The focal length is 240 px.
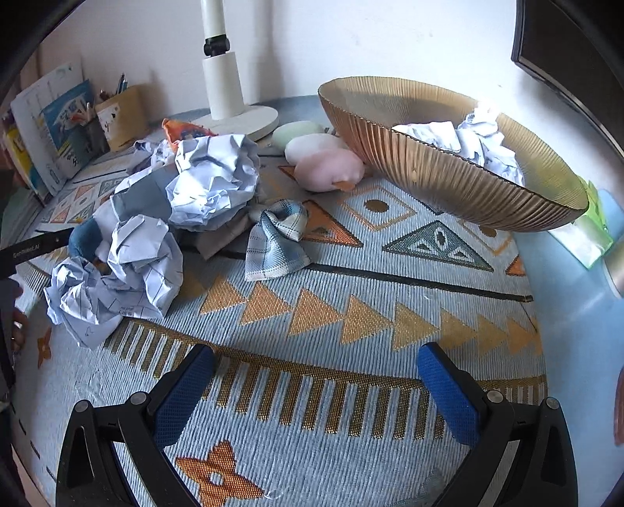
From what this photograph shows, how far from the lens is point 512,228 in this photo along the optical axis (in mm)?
115

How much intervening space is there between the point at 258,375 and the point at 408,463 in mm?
86

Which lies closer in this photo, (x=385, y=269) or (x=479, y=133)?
(x=385, y=269)

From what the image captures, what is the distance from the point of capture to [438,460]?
78 millimetres

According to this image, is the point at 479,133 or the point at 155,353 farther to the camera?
the point at 479,133

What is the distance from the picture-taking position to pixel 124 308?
11.4 centimetres

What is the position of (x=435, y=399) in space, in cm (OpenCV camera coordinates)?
(5.3, 5.4, 8.5)

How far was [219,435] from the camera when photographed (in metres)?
0.09

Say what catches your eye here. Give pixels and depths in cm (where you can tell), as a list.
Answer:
- ribbed golden bowl (448, 172): 9.9 cm
- green box (585, 234)
- checked cloth (277, 242): 13.8 cm

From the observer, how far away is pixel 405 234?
157mm

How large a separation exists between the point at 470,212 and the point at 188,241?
191mm

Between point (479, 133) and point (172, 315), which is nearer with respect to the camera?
point (172, 315)

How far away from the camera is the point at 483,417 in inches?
2.08

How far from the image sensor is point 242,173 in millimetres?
124

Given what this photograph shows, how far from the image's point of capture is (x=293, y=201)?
154 mm

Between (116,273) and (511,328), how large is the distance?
0.24m

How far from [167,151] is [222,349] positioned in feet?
0.56

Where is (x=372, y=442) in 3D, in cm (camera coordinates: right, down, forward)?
(2.7, 7.7, 8.8)
